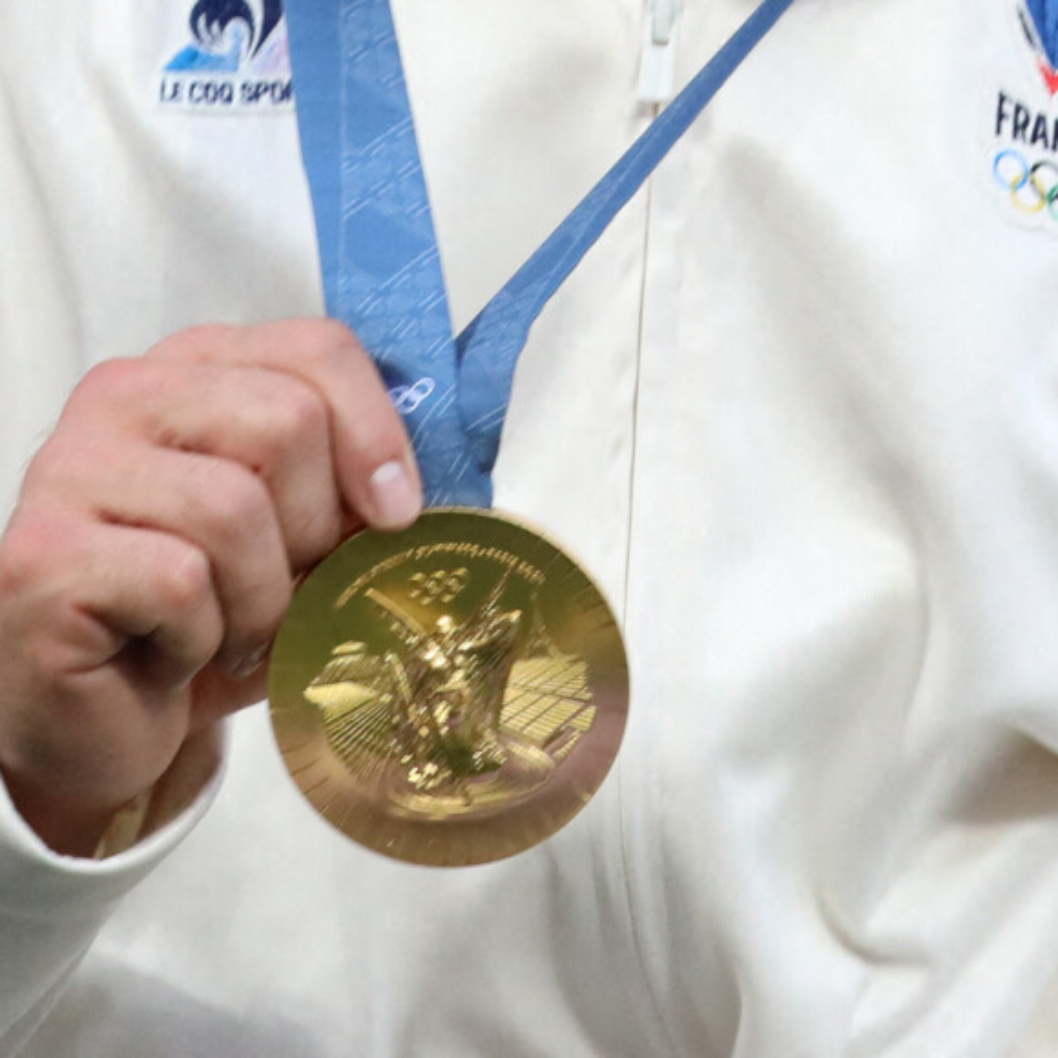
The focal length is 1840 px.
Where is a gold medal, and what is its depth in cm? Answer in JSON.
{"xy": [447, 688], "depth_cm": 43.9}
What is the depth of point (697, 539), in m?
0.53
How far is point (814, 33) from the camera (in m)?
0.53
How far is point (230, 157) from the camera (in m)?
0.55
